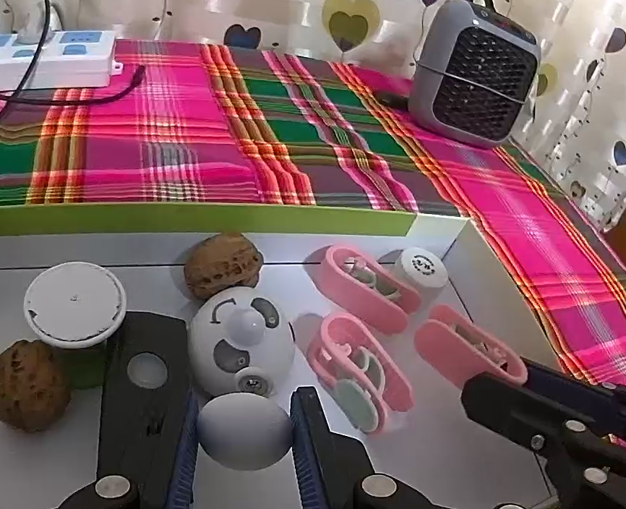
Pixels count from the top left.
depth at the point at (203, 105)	30.9 cm
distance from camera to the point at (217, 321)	14.9 cm
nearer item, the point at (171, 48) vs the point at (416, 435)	The point at (416, 435)
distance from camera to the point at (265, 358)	15.0 cm
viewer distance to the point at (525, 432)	12.6 cm
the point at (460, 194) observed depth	32.7 cm
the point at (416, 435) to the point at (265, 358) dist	7.1 cm
